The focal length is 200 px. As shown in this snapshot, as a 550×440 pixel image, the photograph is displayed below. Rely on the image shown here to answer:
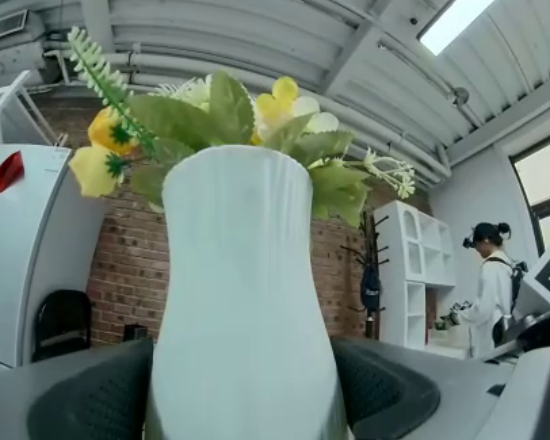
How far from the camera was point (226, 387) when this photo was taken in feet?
0.149

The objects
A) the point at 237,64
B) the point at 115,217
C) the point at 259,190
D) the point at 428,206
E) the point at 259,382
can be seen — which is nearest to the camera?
the point at 259,382

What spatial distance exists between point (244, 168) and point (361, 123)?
2091mm

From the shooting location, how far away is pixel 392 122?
2.222m

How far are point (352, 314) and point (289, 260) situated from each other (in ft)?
5.878

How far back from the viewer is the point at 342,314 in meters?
1.518

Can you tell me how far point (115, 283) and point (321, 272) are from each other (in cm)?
146.1

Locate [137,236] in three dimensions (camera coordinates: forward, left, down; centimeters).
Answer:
(112.5, 87.6, 8.9)

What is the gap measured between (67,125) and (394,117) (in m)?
3.265

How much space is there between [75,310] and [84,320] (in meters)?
0.121

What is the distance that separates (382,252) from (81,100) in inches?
120.64

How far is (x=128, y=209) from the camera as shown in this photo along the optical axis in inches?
45.54

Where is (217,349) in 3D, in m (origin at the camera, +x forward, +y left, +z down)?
(0.050, 0.016, 0.038)

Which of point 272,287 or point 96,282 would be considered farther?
point 96,282

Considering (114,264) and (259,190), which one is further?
(114,264)

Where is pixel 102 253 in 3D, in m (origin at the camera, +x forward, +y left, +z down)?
(0.989, 1.070, 0.191)

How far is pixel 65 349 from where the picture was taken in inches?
19.84

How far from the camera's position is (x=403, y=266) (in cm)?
152.5

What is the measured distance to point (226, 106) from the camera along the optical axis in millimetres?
80

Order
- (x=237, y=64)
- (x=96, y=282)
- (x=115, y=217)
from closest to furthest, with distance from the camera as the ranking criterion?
(x=96, y=282) < (x=115, y=217) < (x=237, y=64)

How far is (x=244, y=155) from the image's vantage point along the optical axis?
0.236ft

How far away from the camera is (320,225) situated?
68.28 inches

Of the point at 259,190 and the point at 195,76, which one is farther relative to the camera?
the point at 195,76
